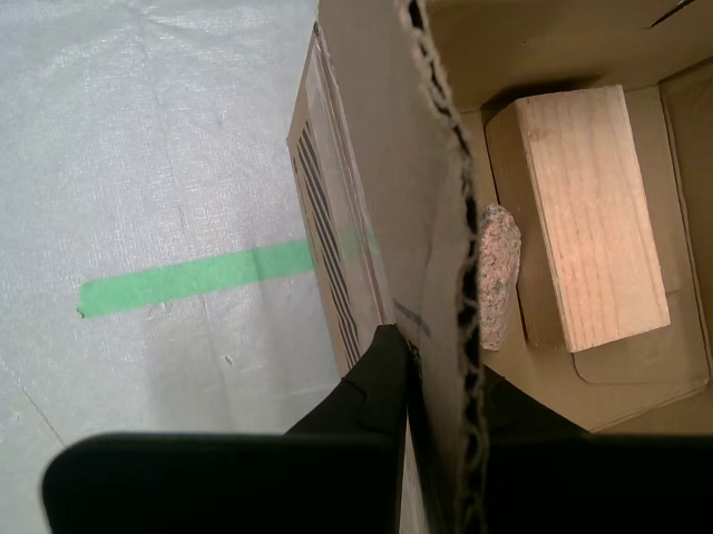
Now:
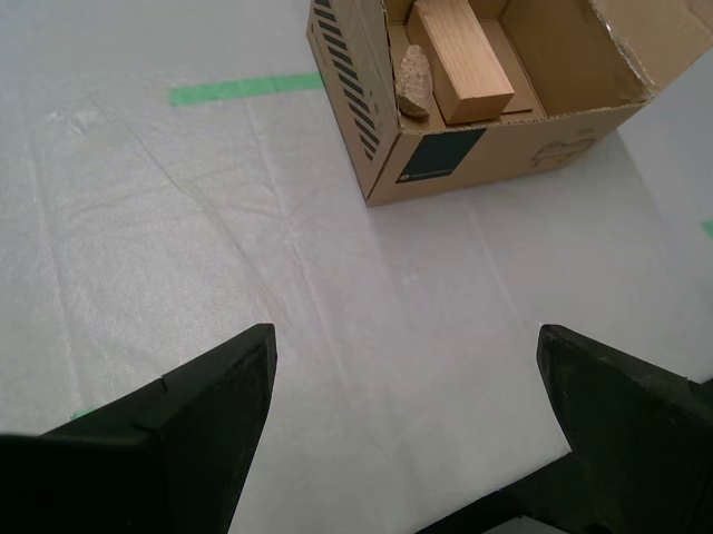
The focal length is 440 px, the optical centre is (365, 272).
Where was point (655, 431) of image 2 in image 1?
on the gripper
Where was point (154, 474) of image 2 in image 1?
on the gripper
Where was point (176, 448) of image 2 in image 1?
on the gripper
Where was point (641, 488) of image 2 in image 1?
on the gripper
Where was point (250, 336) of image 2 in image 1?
on the gripper
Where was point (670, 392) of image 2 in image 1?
on the gripper
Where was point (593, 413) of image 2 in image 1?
on the gripper
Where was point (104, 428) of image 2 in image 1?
on the gripper
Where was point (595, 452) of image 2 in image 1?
on the gripper
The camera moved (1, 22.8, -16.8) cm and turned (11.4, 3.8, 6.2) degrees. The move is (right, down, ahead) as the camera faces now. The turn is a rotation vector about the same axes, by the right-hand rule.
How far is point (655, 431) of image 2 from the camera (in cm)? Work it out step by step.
Same point in image 1: it moves with the camera, so can't triangulate
Estimated depth ≈ 6.9 cm
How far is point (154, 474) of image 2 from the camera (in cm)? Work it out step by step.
Same point in image 1: it moves with the camera, so can't triangulate
Estimated depth ≈ 5.5 cm
